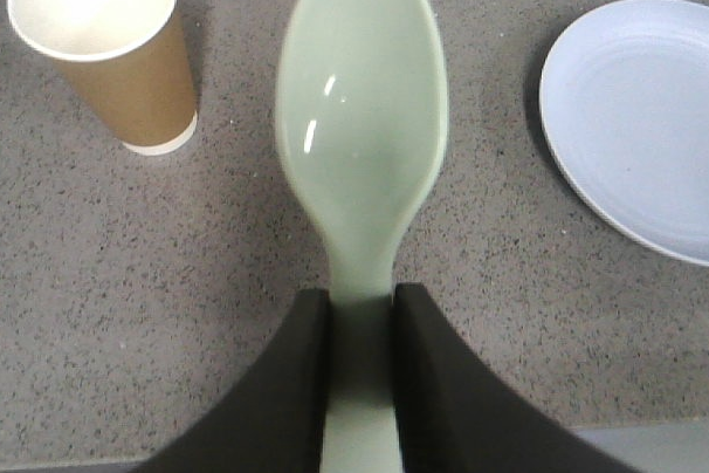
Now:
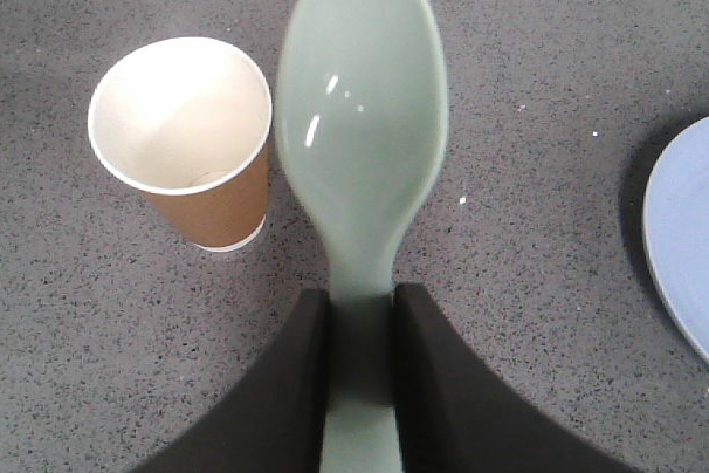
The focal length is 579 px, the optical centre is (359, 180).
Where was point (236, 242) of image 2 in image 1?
[167, 142]
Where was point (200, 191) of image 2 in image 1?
[114, 61]
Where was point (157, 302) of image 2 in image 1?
[97, 201]
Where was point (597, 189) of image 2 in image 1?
[503, 81]
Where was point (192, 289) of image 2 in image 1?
[130, 189]
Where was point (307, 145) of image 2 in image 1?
moved
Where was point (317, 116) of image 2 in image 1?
moved
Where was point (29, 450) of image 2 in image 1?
out of view
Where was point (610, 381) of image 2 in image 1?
[515, 240]
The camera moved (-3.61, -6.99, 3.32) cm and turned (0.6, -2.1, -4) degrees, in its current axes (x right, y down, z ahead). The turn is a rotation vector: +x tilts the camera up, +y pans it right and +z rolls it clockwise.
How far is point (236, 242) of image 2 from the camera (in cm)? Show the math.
Same point in image 1: (167, 142)
Lens distortion: small
With the camera's turn undone = (167, 142) rotated by (-0.6, 2.1, 4) degrees = (193, 136)
Parallax in y = 136 - 242 = -106 px
Pixels from centre = 136 - 180 = -44 px
Depth = (focal length * move down - pixels from centre * move ahead) / parallax = (579 * (-6.99) - (-44) * 3.32) / (-106) = (-4047.21 - (-146.08)) / (-106) = -3901.13 / (-106) = 36.8 cm
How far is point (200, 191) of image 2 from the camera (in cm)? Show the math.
Same point in image 1: (114, 61)
Lens distortion: small
With the camera's turn undone = (114, 61) rotated by (-0.6, 2.1, 4) degrees = (148, 53)
Parallax in y = 53 - 191 = -138 px
Pixels from centre = 53 - 180 = -127 px
Depth = (focal length * move down - pixels from centre * move ahead) / parallax = (579 * (-6.99) - (-127) * 3.32) / (-138) = (-4047.21 - (-421.64)) / (-138) = -3625.57 / (-138) = 26.3 cm
